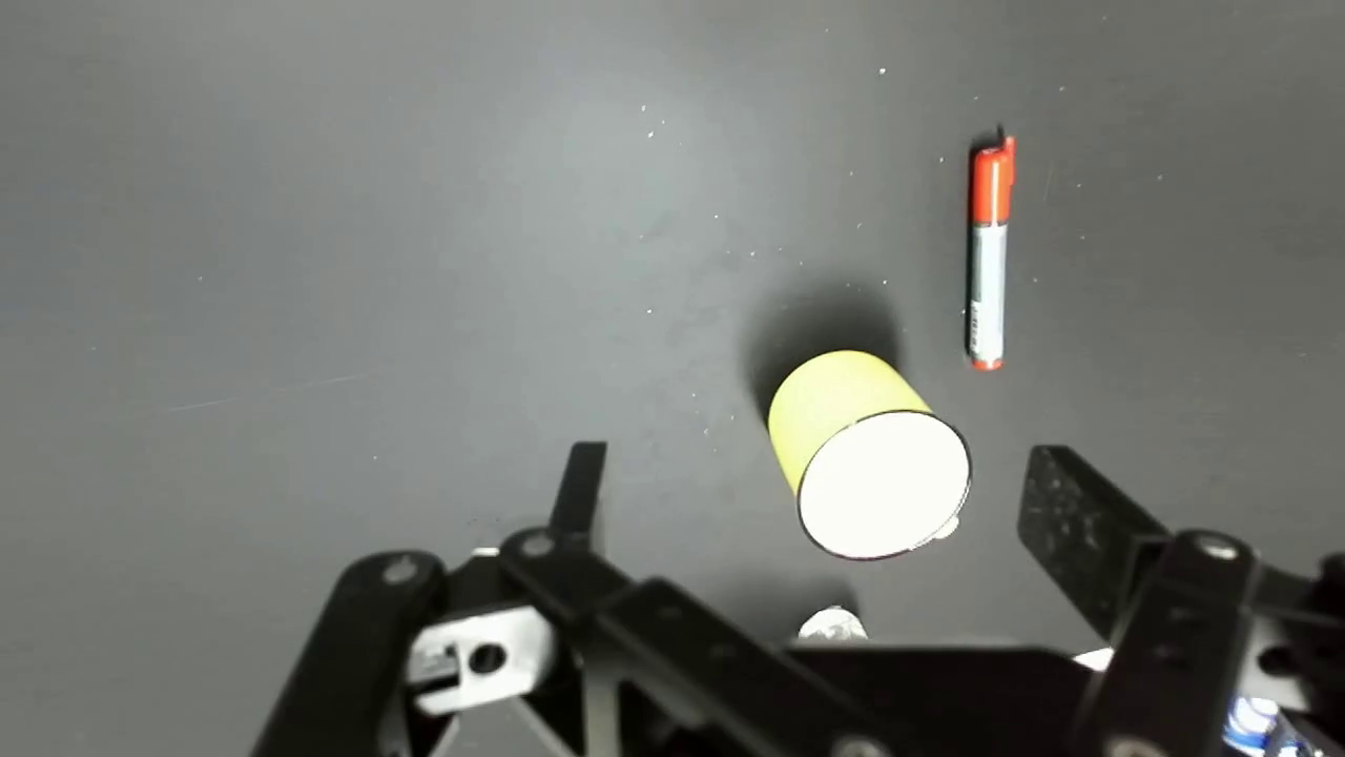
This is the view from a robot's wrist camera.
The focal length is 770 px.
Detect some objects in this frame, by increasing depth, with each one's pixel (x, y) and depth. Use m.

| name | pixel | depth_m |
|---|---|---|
| yellow cup | [872, 472] | 0.401 |
| red marker pen | [993, 167] | 0.406 |

